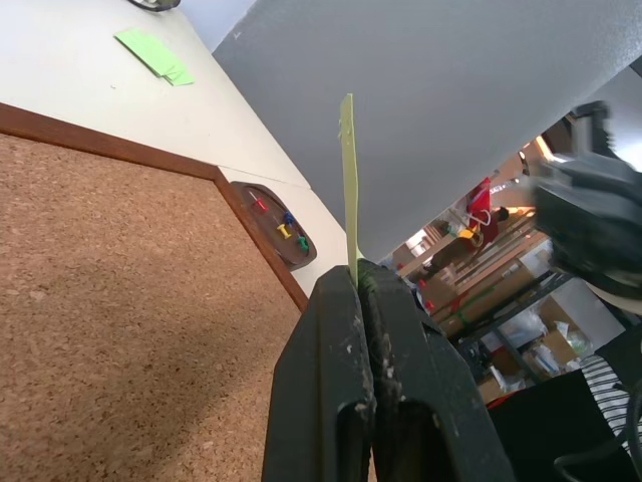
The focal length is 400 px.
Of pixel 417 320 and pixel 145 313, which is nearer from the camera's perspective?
pixel 417 320

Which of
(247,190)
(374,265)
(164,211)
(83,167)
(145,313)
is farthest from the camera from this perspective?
(247,190)

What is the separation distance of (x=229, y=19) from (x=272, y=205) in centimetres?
55.1

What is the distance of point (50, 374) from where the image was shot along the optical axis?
0.115 m

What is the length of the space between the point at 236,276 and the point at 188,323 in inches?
2.41

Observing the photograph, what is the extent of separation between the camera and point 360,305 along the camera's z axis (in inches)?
2.88

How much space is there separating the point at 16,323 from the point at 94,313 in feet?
0.084

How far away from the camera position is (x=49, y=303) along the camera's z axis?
12.9cm

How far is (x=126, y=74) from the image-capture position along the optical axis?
341 mm

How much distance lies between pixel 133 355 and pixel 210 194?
157mm

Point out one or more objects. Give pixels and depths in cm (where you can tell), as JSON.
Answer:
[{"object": "green note", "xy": [348, 171]}, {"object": "small brown tray", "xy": [243, 192], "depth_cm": 33.8}]

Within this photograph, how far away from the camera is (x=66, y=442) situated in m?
0.107

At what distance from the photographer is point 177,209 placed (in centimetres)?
23.1

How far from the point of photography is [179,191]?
0.810 feet

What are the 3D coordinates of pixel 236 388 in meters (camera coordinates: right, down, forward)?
(-0.038, 0.063, 0.172)

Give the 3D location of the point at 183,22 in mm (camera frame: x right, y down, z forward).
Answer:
(-239, -381, 657)

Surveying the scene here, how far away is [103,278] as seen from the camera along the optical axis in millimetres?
154

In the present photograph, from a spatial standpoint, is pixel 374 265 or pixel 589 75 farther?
pixel 589 75
